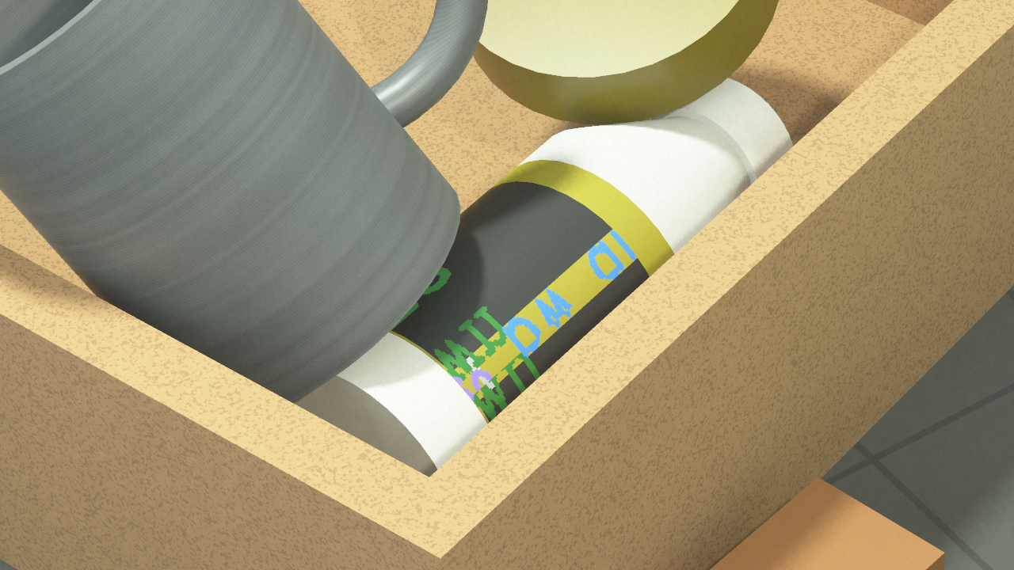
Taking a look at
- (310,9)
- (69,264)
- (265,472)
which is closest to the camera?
(265,472)

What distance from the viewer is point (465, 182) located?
0.817 metres

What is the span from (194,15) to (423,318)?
81mm

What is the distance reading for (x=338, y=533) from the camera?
65.2 centimetres

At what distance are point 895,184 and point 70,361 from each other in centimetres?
16.5

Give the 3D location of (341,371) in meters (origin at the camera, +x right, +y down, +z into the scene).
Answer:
(-0.031, 0.016, 0.700)

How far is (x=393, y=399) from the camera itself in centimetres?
69.6

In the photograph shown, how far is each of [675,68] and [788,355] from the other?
0.072 meters

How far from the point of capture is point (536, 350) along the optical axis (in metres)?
0.713

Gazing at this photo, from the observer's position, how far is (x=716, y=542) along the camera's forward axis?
722 millimetres

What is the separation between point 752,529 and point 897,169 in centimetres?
7.7

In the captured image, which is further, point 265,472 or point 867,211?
point 867,211

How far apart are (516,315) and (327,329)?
0.043m

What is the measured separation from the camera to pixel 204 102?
669 mm

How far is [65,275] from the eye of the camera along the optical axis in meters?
0.800

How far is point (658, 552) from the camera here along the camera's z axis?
70.3 centimetres

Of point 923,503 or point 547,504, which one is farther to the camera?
point 923,503

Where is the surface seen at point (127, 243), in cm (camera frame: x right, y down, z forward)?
(-7.0, -0.8, 68.0)

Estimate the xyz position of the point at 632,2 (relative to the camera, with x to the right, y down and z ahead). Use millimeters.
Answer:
(26, -58, 756)

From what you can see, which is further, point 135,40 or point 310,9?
point 310,9

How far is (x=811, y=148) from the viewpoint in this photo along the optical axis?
2.330 feet

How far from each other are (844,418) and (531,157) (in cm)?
8.3

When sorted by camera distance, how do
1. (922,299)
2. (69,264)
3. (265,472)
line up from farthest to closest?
(922,299) > (69,264) > (265,472)
